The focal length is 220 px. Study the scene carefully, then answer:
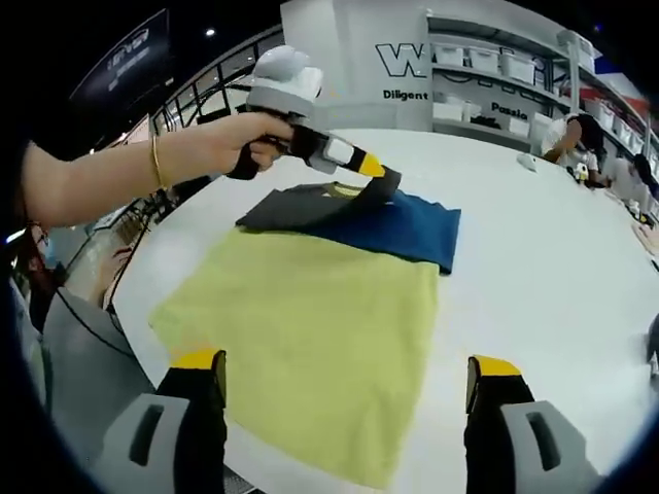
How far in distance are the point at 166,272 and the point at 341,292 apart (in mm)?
340

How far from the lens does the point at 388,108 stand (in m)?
0.938

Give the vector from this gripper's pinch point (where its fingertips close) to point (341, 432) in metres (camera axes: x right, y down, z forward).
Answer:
(-0.011, 0.083, 0.003)

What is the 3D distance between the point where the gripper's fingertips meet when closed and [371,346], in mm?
66

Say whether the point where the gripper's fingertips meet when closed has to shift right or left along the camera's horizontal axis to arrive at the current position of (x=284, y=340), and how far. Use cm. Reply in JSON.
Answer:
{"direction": "left", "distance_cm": 6.7}

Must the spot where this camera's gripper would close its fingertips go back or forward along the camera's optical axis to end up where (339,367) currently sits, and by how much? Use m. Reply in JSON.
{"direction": "forward", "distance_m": 0.047}

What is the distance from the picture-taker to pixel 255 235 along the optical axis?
0.342 m

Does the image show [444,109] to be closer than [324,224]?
No

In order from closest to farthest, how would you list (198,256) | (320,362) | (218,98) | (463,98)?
(320,362)
(198,256)
(463,98)
(218,98)

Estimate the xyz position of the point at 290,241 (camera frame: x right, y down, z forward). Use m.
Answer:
(-0.074, -0.024, 0.316)

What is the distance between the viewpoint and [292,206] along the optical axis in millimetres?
390

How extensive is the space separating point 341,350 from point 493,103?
2.799 metres

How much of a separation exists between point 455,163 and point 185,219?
29.76 inches

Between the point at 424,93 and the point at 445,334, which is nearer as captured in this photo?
the point at 445,334

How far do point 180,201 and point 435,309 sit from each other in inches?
118.56

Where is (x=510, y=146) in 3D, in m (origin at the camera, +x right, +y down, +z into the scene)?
(1.840, -1.208, 1.589)

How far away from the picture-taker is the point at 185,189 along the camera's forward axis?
2.084 metres

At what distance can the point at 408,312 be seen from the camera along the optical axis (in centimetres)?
20.5

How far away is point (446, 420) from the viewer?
124mm

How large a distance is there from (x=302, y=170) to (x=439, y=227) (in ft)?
1.377

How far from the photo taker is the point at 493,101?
1.475 meters

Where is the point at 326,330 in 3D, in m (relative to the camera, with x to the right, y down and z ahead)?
(-0.014, 0.072, 0.204)

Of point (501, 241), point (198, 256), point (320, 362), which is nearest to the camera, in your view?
point (320, 362)

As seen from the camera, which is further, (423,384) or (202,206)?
(202,206)

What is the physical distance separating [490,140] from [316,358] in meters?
2.576

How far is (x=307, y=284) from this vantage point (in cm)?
25.1

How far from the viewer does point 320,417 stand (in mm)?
142
